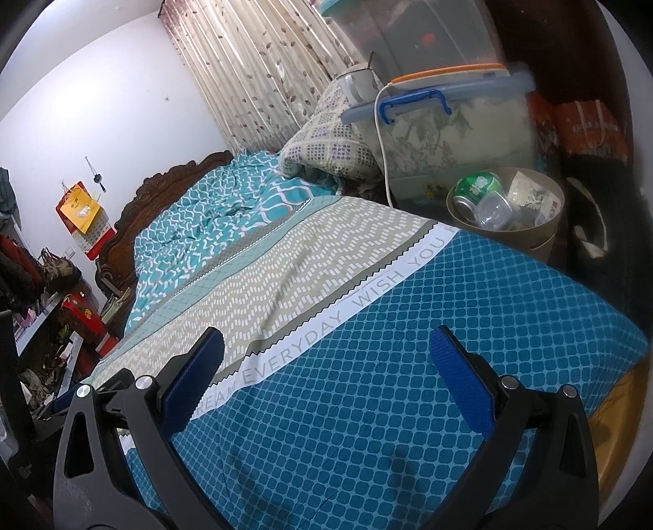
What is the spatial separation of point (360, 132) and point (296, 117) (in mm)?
1167

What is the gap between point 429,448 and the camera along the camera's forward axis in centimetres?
13.7

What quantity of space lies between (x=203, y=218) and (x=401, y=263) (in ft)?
4.560

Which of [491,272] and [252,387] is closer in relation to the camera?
[491,272]

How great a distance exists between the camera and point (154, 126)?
5.697 feet

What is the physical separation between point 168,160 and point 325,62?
1728mm

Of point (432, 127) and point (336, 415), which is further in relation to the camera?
point (432, 127)

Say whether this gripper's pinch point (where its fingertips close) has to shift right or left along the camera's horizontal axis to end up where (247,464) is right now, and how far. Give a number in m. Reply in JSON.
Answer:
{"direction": "left", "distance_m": 0.078}

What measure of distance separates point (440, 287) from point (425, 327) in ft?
0.176

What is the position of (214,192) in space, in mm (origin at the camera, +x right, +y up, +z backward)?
(-930, 583, -1880)

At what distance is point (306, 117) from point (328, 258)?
1.466 m

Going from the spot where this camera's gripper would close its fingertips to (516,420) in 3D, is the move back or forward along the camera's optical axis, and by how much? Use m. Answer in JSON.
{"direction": "back", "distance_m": 0.086}

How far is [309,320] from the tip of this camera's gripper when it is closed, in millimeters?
188

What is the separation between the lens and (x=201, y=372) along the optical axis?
0.270 ft

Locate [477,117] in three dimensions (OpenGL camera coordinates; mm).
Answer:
(279, 270, -348)

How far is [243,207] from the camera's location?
3.743 feet

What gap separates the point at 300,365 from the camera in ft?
0.853

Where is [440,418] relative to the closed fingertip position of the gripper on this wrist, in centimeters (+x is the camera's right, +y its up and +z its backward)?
(8.6, -8.2, -2.3)

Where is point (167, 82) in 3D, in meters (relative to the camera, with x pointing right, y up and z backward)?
(-1.619, 1.828, -1.669)

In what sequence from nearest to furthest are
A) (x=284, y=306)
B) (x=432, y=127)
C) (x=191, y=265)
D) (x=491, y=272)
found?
(x=491, y=272) < (x=284, y=306) < (x=432, y=127) < (x=191, y=265)

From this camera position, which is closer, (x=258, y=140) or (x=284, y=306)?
(x=284, y=306)

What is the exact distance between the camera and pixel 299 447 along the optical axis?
18.0cm

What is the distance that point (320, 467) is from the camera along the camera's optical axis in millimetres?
159

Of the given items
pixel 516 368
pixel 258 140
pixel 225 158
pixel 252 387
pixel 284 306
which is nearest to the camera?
pixel 516 368

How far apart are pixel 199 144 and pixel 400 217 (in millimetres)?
2434

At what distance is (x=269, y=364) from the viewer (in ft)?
0.920

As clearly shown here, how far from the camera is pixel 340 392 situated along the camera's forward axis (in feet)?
0.697
